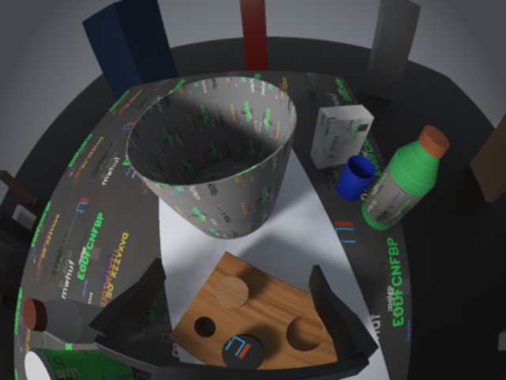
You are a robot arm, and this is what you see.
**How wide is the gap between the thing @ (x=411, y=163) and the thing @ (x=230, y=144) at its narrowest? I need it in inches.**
4.2 inches

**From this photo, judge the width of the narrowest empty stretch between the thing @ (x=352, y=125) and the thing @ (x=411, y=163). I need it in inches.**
2.5 inches

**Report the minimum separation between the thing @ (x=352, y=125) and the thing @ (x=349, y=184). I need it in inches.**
1.0 inches

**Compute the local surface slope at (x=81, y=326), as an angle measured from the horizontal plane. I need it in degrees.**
90 degrees

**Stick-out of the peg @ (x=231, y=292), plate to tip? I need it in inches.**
0.5 inches

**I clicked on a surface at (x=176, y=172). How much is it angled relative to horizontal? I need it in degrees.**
83 degrees

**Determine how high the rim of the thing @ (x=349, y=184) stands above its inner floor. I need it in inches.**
1.9 inches

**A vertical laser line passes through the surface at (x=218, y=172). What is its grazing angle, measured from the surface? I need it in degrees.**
90 degrees

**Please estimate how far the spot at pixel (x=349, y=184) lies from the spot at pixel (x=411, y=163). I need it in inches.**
3.5 inches

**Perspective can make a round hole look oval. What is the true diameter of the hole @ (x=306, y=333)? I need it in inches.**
1.4 inches

